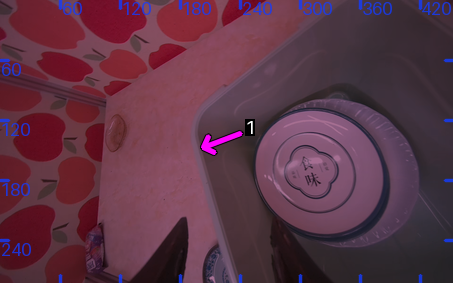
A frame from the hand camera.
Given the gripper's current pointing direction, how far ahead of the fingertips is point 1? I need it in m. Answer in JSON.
{"estimate_m": 0.117}
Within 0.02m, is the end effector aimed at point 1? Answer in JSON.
{"estimate": false}
